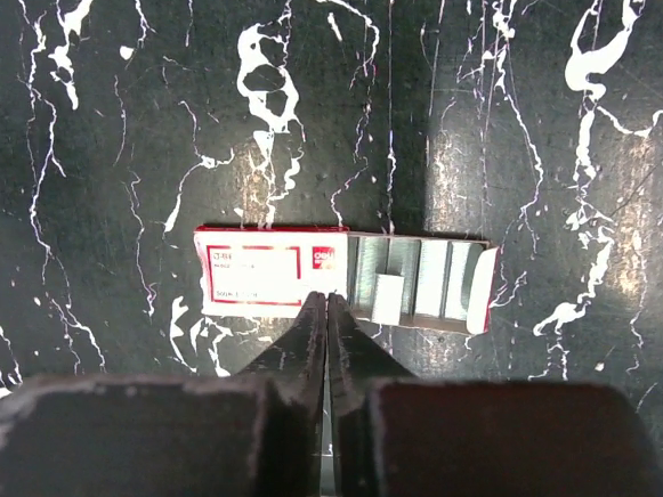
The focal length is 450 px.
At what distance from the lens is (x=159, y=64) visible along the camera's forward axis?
0.627 feet

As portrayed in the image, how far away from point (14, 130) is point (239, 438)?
0.775 ft

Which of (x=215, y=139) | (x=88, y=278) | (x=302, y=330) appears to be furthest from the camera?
(x=88, y=278)

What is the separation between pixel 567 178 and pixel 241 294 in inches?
5.73

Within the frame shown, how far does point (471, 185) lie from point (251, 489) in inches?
6.73

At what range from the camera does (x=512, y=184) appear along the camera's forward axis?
183 mm

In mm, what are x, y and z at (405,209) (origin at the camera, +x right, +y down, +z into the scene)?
(32, -17, 191)

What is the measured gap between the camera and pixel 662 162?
0.567ft

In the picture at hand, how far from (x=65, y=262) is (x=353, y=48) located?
17.1 cm

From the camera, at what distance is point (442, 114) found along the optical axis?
180 millimetres

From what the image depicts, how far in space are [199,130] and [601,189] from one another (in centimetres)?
17.0

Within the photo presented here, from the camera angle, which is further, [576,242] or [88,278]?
[88,278]

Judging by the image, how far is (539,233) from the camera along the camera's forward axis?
186 mm

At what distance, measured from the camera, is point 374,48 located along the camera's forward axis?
0.584 ft

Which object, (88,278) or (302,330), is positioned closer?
(302,330)

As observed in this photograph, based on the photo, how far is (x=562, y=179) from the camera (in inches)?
7.07

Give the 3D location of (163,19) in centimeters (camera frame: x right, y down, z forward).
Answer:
(-7.0, -9.6, 18.7)

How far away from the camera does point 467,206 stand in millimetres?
187

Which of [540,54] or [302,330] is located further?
[540,54]

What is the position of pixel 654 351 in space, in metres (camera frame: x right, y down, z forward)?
(0.140, 0.045, 0.191)

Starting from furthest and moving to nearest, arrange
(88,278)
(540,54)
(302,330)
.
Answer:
(88,278) → (540,54) → (302,330)

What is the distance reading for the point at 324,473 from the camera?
4.20 inches

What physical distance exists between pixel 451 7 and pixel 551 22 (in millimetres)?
38
